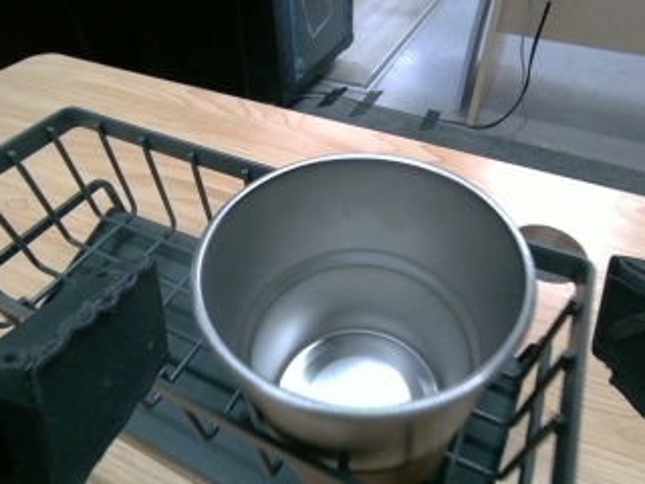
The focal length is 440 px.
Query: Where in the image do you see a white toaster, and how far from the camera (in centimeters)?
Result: The camera can't see the white toaster from here.
Query: Depth of the steel cup at (365, 311) from the viewer? Roughly is fine.
Result: 16 cm
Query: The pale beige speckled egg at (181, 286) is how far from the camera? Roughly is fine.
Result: There isn't a pale beige speckled egg in this view.
